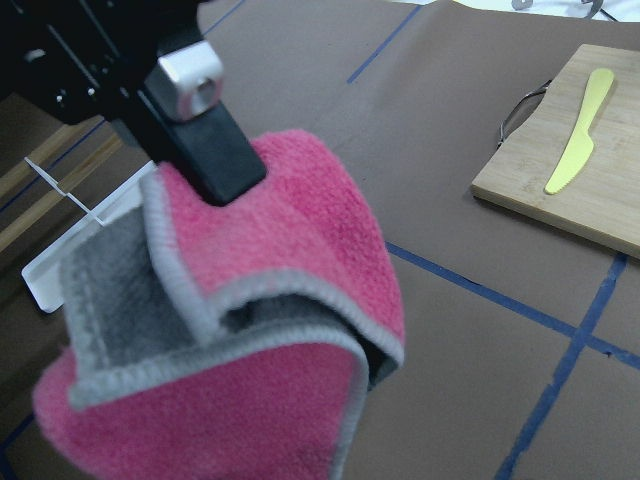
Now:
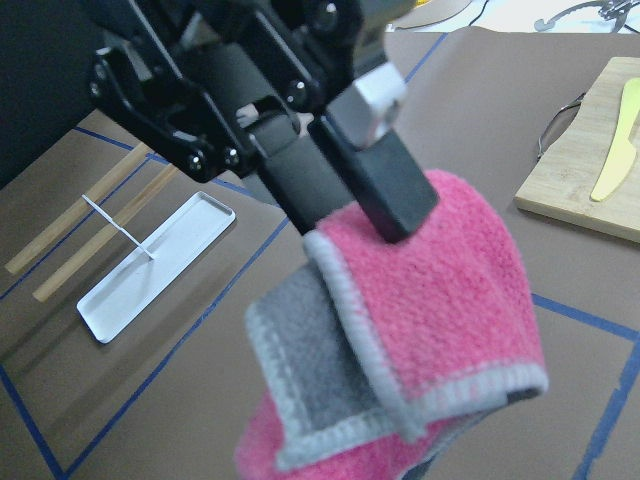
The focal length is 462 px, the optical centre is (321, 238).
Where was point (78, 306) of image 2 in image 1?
[23, 273]
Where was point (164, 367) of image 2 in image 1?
hidden
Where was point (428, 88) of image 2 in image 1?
[397, 63]
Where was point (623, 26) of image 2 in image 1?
[599, 11]
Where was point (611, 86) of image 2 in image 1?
[577, 75]
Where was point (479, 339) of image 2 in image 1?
moved
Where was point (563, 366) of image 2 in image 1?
[501, 359]
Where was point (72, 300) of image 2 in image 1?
[17, 267]
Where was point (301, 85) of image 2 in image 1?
moved
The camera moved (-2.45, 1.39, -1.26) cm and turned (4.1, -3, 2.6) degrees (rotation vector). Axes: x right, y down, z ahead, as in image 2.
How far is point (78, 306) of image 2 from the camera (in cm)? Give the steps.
Same point in image 1: (23, 273)
Lens distortion: small
With the camera's turn undone = (23, 273) rotated by (-4.1, 3, -2.6) degrees = (56, 318)
Shift in x = 56 − 78 = -22 px
Pixels from centre = 56 − 321 = -265 px
Depth = (focal length × move right − pixels from centre × move ahead) ÷ shift = (462 × (-2.45) − (-265) × (-1.26)) ÷ (-22) = (-1131.9 − 333.9) ÷ (-22) = -1465.8 ÷ (-22) = 66.6 cm
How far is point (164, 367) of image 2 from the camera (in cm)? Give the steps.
Same point in image 1: hidden, so can't triangulate
Depth ≈ 52.8 cm
